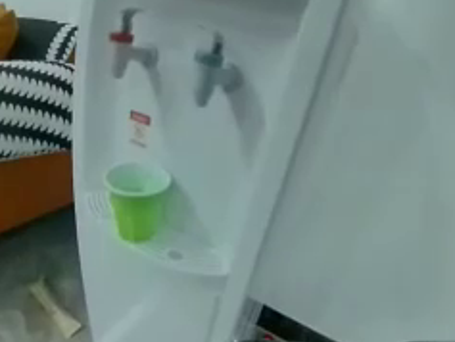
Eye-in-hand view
Q1. is the green cup over 80 mm wide
1) Yes 2) No
A1. 2) No

Q2. Estimate the physical length of the green cup from the picture.
1) 53 mm 2) 97 mm
A2. 2) 97 mm

Q3. depth of the green cup
1) 740 mm 2) 463 mm 3) 182 mm 4) 290 mm
A3. 4) 290 mm

